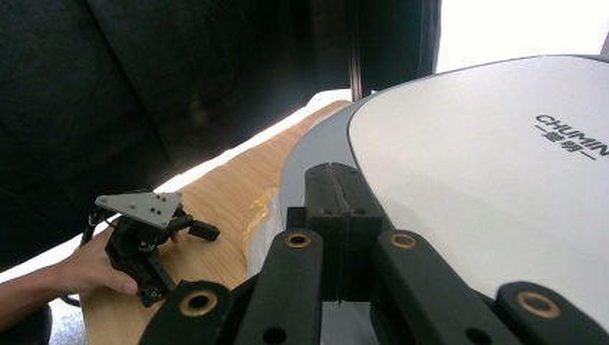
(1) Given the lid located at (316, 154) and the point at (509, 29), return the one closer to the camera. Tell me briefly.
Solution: The lid located at (316, 154) is nearer the lens.
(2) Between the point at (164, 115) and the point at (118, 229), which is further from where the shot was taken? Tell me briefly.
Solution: My answer is the point at (164, 115).
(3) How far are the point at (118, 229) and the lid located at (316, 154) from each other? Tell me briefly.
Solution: I get 29.9 cm.
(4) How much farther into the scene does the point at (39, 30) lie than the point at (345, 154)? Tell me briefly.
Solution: Approximately 75.0 cm.
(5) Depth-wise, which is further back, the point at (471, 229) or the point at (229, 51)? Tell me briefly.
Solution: That would be the point at (229, 51).
